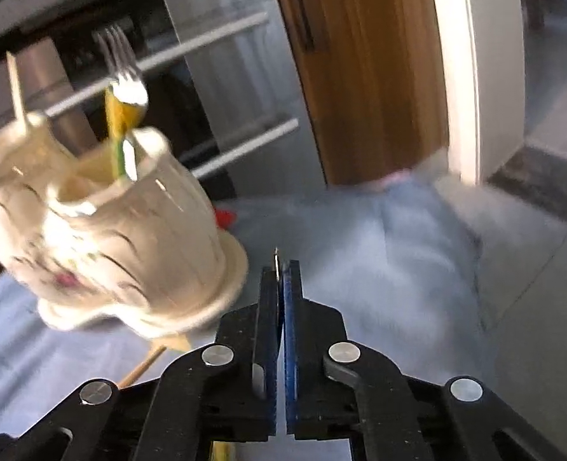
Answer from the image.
From where this photo was taken, how far away is pixel (259, 90) (centimetres)? Number only.
69.8
What's the range from the camera to pixel (410, 393) (centimetres)? Number only.
7.1
How far away from the viewer does pixel (190, 325) sit (centimetres)? Number only.
23.5
Work out how far pixel (218, 145) is from the camera's viewpoint. Answer in centimetres. Number only.
71.0
What is the depth value of pixel (479, 170) (centimetres)? Number only.
102.9
